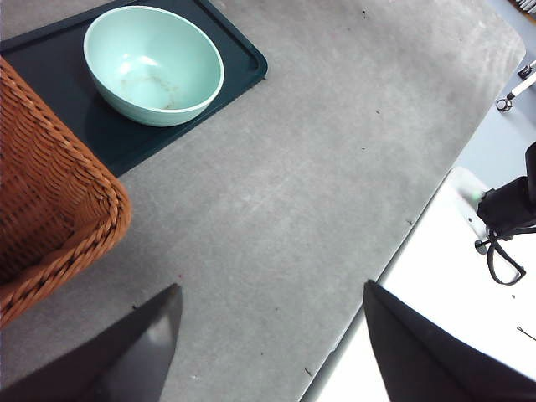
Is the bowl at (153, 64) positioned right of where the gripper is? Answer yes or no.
no
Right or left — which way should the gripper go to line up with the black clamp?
right
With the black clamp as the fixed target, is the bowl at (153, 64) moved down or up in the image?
down
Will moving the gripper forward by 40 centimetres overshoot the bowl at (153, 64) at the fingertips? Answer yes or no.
yes
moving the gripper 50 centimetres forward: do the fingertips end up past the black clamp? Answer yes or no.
yes
